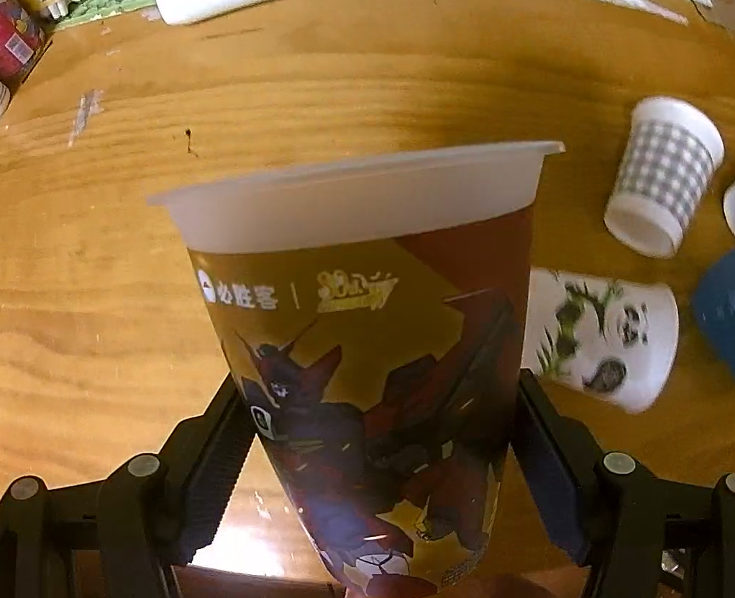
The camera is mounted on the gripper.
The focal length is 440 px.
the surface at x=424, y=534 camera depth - 3.5 in
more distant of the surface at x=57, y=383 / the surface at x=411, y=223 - the surface at x=57, y=383
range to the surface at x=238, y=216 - 2.4 in
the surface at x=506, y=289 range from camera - 2.9 in
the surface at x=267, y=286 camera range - 2.6 in
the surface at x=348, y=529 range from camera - 3.5 in
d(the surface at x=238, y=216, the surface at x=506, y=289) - 1.8 in
